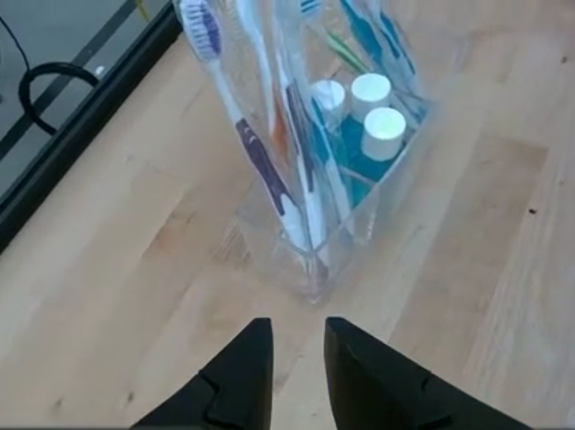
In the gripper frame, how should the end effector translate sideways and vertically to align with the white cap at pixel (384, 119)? Right 6.1 centimeters; up 4.1 centimeters.
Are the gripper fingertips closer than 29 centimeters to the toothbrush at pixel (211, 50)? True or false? True.
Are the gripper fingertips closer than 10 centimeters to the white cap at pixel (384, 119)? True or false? False.
